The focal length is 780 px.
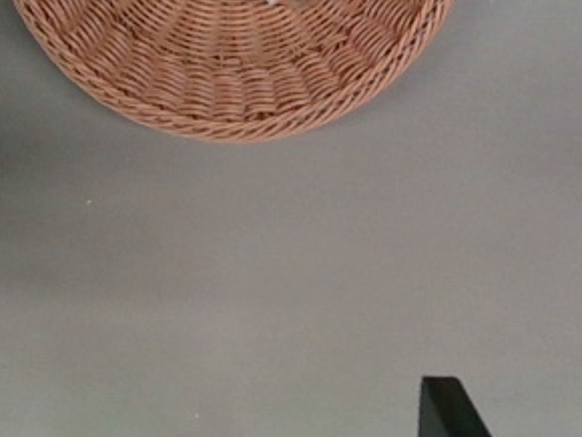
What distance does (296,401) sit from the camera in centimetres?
67.6

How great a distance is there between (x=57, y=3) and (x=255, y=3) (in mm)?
131

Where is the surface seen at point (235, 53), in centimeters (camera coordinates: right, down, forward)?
(-3.8, -11.5, 52.9)

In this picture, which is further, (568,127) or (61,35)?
(568,127)

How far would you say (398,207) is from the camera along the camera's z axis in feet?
1.962

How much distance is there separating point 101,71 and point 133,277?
188 mm

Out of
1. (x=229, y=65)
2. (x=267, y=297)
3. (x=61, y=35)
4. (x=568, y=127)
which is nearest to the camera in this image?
(x=61, y=35)

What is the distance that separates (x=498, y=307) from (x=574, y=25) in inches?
9.08

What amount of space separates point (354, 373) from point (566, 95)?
281 millimetres

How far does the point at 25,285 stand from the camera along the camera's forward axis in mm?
620

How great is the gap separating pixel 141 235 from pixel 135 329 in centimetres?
8.7

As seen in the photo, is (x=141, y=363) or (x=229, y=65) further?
(x=141, y=363)

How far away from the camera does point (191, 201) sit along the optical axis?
0.591 metres

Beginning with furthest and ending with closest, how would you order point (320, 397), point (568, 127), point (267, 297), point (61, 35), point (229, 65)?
point (320, 397) → point (267, 297) → point (568, 127) → point (229, 65) → point (61, 35)

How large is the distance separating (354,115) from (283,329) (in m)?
0.190

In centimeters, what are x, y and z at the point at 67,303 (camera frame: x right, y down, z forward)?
(-18.1, 6.8, 62.8)

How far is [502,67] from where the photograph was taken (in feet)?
1.808

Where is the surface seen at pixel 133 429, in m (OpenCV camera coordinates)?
(-0.137, 0.181, 0.685)

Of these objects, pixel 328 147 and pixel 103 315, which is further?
pixel 103 315

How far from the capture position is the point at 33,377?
0.659 metres

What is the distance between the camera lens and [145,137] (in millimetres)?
567

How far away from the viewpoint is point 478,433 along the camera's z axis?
130 millimetres

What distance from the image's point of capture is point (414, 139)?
574 millimetres
